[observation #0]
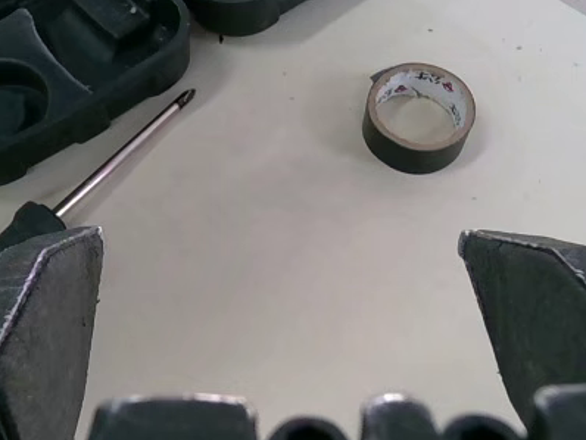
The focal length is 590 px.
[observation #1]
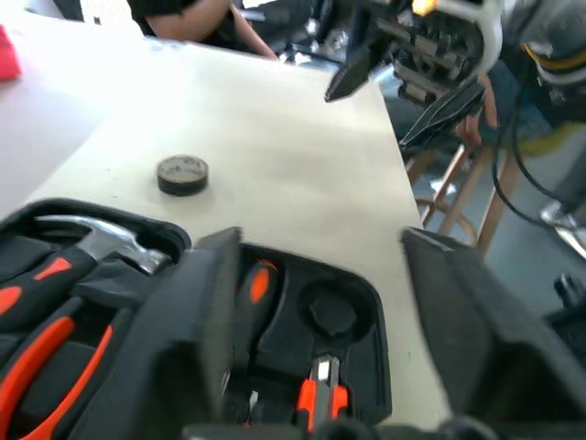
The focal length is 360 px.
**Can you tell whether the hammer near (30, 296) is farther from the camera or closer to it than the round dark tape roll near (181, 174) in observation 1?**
closer

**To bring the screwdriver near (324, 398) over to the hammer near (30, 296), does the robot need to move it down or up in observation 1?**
up

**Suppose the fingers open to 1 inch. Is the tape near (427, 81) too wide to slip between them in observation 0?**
yes

